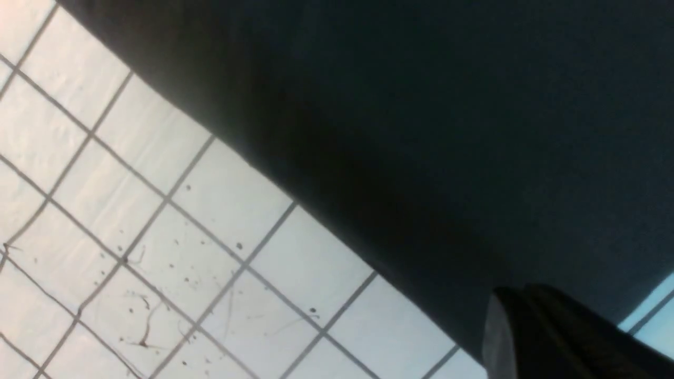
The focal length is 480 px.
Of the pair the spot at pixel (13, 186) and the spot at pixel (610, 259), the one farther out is the spot at pixel (13, 186).
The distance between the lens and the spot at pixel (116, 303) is 245 mm.
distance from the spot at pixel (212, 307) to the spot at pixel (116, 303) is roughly 52 mm
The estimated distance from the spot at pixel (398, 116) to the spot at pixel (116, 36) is 136 mm.
